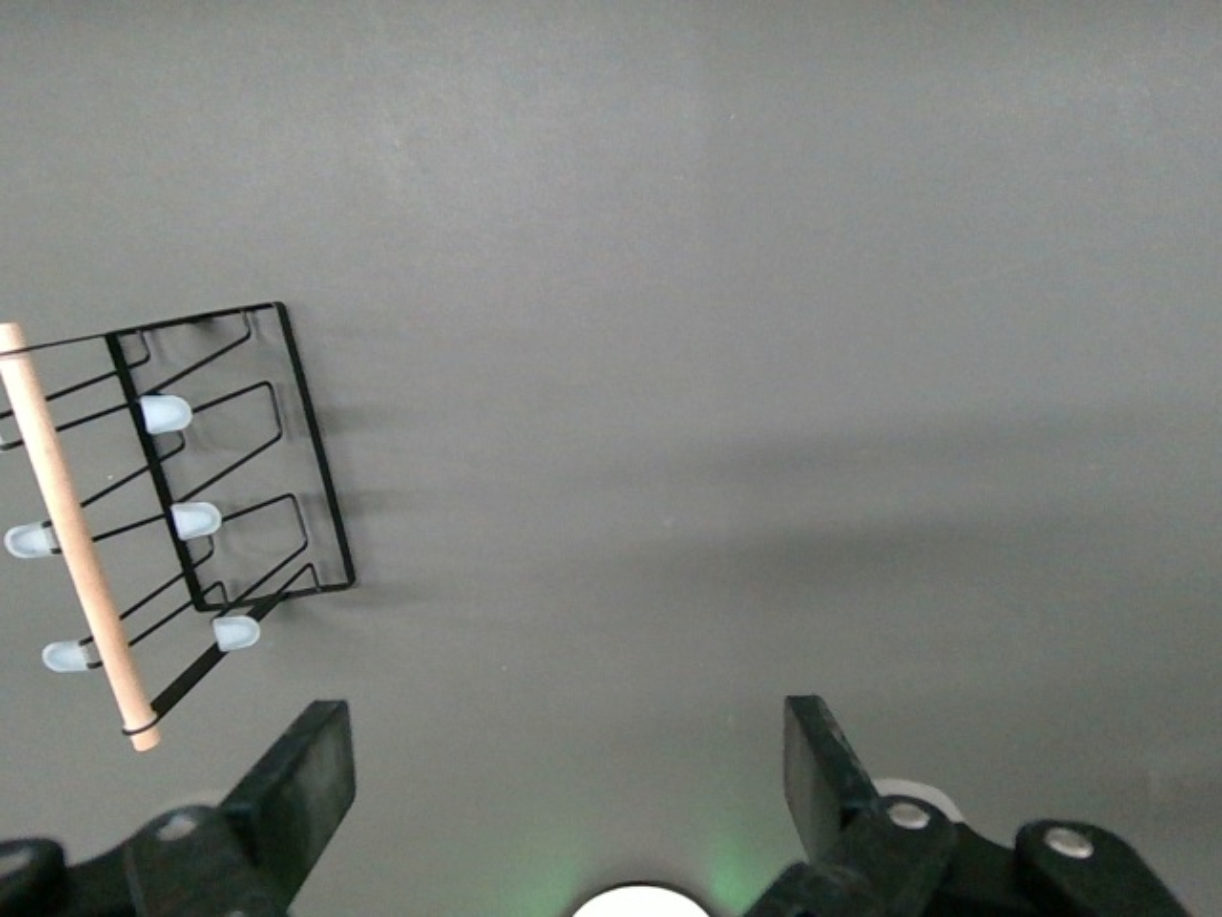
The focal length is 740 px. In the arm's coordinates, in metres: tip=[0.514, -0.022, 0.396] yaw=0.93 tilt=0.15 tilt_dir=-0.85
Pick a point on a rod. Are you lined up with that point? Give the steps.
Rod: at (27, 402)
Going straight down, the gripper lands at: (620, 422)
Gap right in the image ≈ -0.300 m
Gap up in the image ≈ 0.048 m
Image right, in the arm's axes = (cos(yaw), sin(yaw)) = (cos(0.93), sin(0.93)) = (0.598, 0.802)
Image up, in the arm's axes = (-sin(yaw), cos(yaw)) = (-0.802, 0.598)
Move = gap right * image right + gap up * image up = -0.300 * (0.598, 0.802) + 0.048 * (-0.802, 0.598) = (-0.218, -0.212) m
New position = tip + move = (0.514, -0.022) + (-0.218, -0.212) = (0.296, -0.234) m
Length of the move = sqrt((-0.218)^2 + (-0.212)^2) = 0.304 m
Lined up (within 0.02 m)? 0.304 >= 0.02, so no
